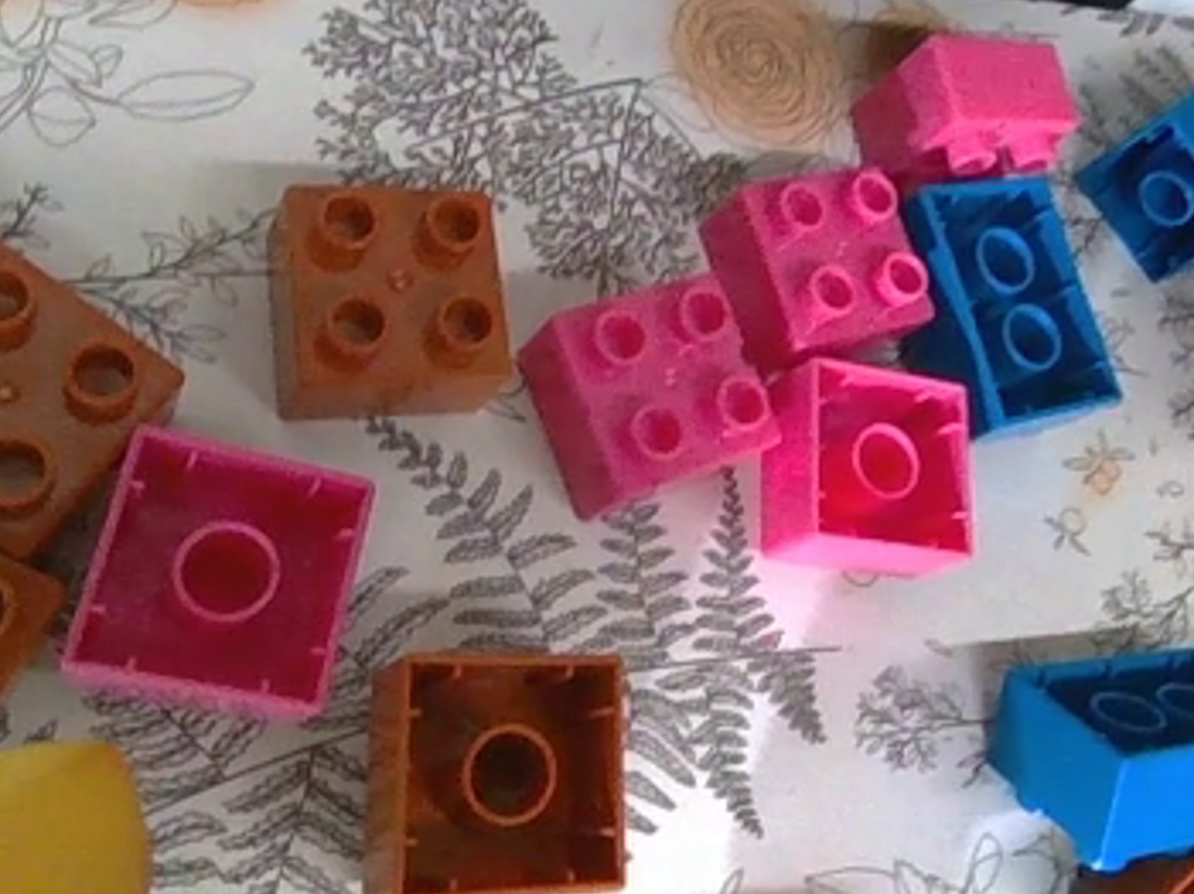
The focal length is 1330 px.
Should a person facing the camera turn right to look at the orange-brown brick at (390,291)?
[a] yes
[b] no
=> [a] yes
Which way does the orange-brown brick at (390,291) travel if it's shoved outward, away from the photo's middle, right or left?
[a] right
[b] left
=> [b] left
